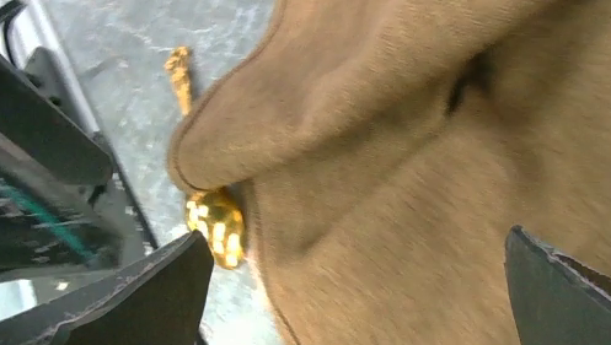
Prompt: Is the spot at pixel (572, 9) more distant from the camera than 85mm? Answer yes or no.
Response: Yes

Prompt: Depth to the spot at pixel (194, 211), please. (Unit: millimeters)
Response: 294mm

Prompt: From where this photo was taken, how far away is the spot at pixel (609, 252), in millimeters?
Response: 149mm

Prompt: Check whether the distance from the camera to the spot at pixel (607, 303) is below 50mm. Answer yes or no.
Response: No

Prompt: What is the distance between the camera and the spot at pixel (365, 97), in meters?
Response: 0.176m

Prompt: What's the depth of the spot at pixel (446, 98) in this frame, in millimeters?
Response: 196mm

